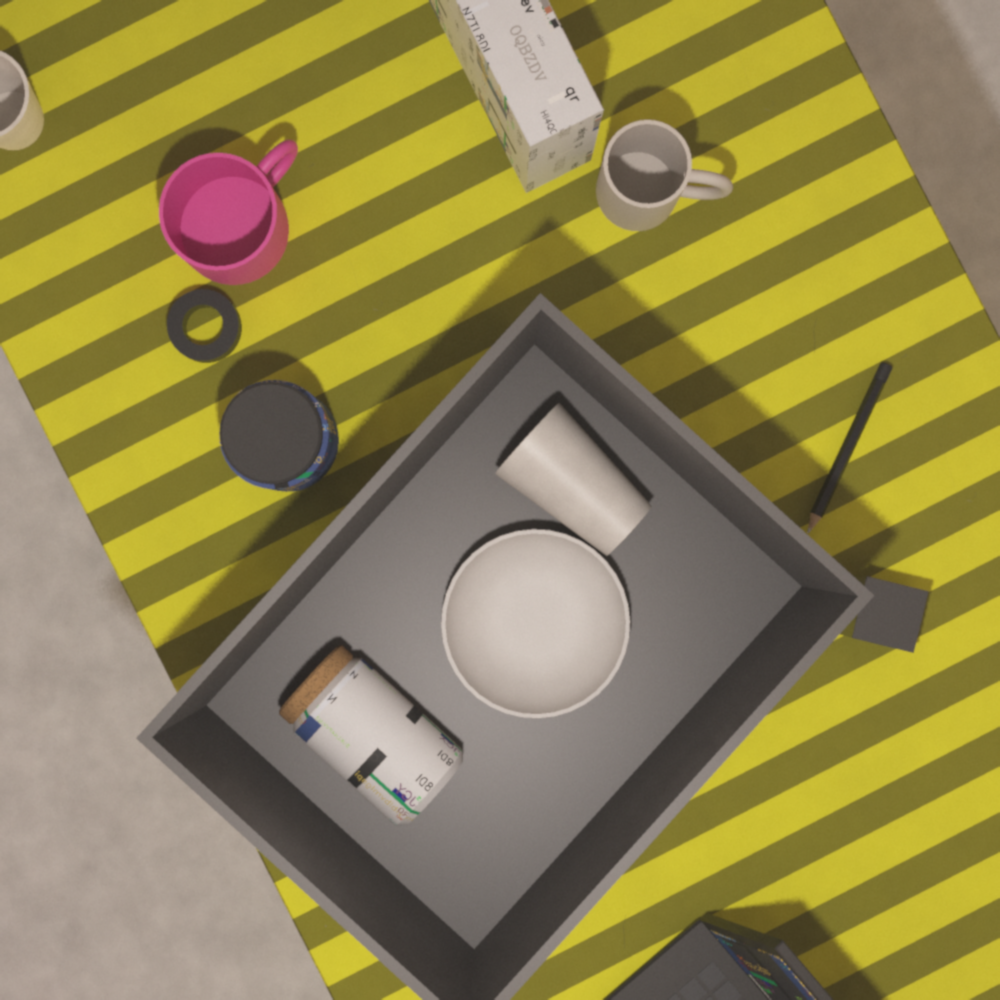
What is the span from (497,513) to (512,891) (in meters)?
0.298

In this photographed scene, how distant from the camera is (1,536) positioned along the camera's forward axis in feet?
6.735

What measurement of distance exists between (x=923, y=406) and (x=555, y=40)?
0.420m

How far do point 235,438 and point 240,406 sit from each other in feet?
0.078

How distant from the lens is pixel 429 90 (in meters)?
1.386

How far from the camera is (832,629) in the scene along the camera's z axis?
115.8 centimetres

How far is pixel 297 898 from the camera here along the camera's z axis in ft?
4.506

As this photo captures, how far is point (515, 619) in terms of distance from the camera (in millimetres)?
1371

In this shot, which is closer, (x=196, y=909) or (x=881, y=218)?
(x=881, y=218)

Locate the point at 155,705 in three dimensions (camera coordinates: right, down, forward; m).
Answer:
(-0.405, 0.242, 2.049)

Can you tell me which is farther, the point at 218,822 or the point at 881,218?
the point at 218,822

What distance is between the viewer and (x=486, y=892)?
4.497 ft

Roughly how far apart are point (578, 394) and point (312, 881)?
1.455ft

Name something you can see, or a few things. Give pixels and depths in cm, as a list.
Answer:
- pencil (849, 444): 137.1 cm
- bowl (535, 623): 137.1 cm

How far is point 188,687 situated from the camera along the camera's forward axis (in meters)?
1.157

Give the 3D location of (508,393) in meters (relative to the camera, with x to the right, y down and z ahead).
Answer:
(0.007, -0.084, 1.378)

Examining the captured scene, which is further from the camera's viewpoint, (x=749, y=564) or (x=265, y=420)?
(x=749, y=564)

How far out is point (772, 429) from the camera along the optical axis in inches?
54.36
